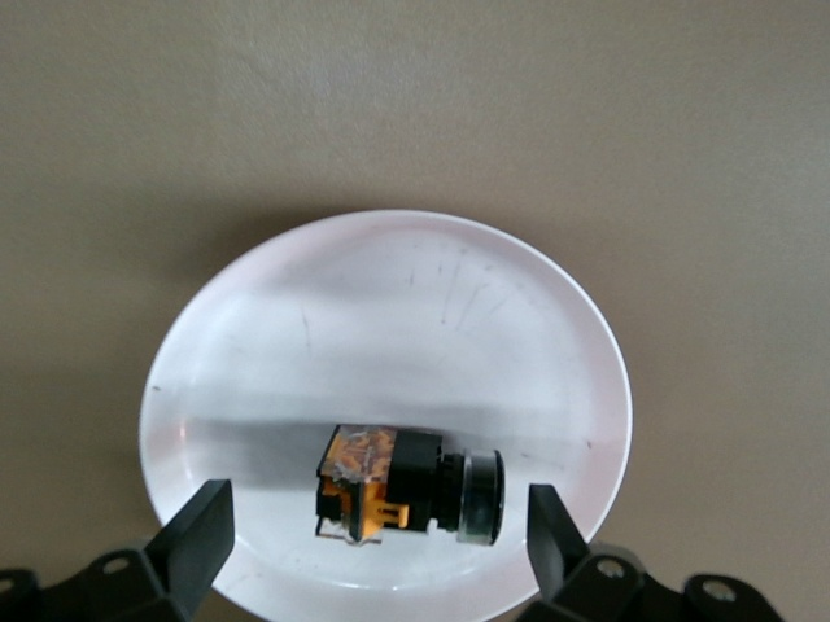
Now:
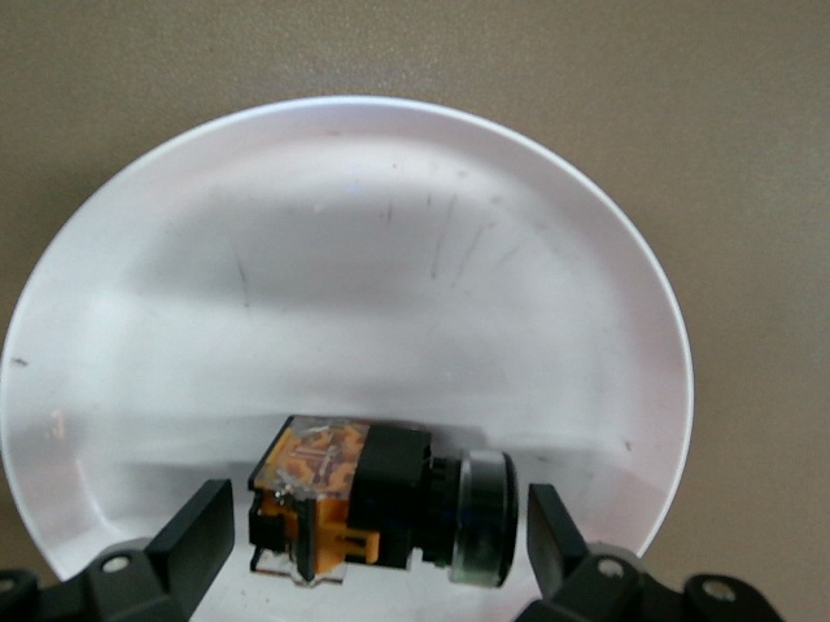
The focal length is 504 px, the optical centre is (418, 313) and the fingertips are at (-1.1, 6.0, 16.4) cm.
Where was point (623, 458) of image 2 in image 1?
[585, 454]
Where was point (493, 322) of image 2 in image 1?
[486, 353]
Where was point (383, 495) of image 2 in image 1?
[410, 480]
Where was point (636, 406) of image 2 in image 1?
[593, 416]
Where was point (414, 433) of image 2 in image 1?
[429, 436]
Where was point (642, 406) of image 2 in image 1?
[597, 416]
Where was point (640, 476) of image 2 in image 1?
[597, 467]
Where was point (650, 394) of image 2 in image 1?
[603, 407]
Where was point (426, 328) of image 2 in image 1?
[438, 358]
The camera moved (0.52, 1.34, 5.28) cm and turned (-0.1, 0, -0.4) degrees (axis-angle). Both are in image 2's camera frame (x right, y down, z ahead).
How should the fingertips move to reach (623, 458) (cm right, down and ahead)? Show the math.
Same point in image 1: (585, 454)
Lens distortion: small
Without the rotation = (585, 454) rotated by (0.1, 0, 0.4) degrees = (584, 454)
Shift in x = 584 - 623 = -39 px
Pixels from centre = 584 - 418 = 166 px
Depth = (focal length * move right - pixels from centre * move ahead) / shift = (504 * 0.52 - 166 * 5.28) / (-39) = (262.08 - 876.48) / (-39) = -614.4 / (-39) = 15.8 cm
Right of the camera = (x - centre x) * depth / focal length = (623 - 418) * 15.8 / 504 = 6.4 cm
Down from the camera = (y - centre y) * depth / focal length = (458 - 313) * 15.8 / 504 = 4.5 cm
Offset = (right, down, depth) - fingertips = (6.4, 4.5, 15.8) - (-1.1, 6.0, 16.4) = (7.5, -1.5, -0.6) cm
Between the fingers? no
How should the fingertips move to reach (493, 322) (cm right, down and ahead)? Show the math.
Same point in image 1: (486, 353)
Lens distortion: small
Without the rotation = (486, 353) rotated by (0.1, 0, 0.4) degrees = (486, 353)
Shift in y = 353 - 322 = 31 px
Pixels from centre = 353 - 313 = 40 px
Depth = (focal length * move down - pixels from centre * move ahead) / shift = (504 * 1.34 - 40 * 5.28) / 31 = (675.36 - 211.2) / 31 = 464.16 / 31 = 15.0 cm
Right of the camera = (x - centre x) * depth / focal length = (493 - 418) * 15.0 / 504 = 2.2 cm
Down from the camera = (y - centre y) * depth / focal length = (322 - 313) * 15.0 / 504 = 0.3 cm
Offset = (right, down, depth) - fingertips = (2.2, 0.3, 15.0) - (-1.1, 6.0, 16.4) = (3.3, -5.7, -1.4) cm
Between the fingers? no
